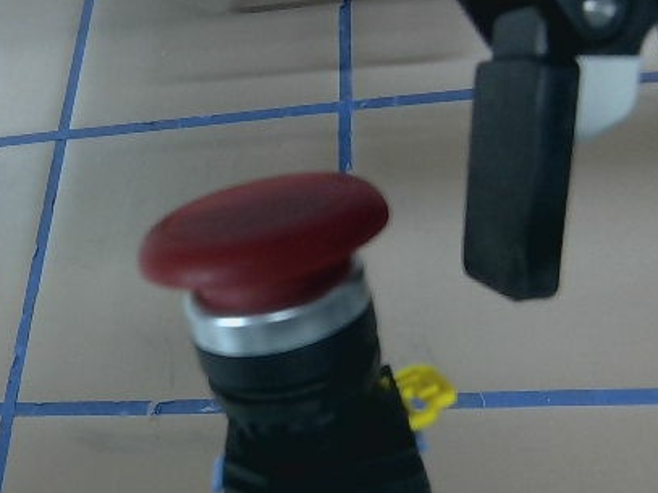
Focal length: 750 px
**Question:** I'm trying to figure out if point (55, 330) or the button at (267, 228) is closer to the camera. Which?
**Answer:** button at (267, 228)

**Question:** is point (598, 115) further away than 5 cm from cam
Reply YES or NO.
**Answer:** YES

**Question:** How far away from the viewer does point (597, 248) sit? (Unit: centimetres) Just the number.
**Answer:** 51.2

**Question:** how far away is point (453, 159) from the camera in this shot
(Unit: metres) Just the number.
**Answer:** 0.558

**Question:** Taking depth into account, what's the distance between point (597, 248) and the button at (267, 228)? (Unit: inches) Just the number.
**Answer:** 17.4

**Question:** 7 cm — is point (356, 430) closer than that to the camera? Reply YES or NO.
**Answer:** NO

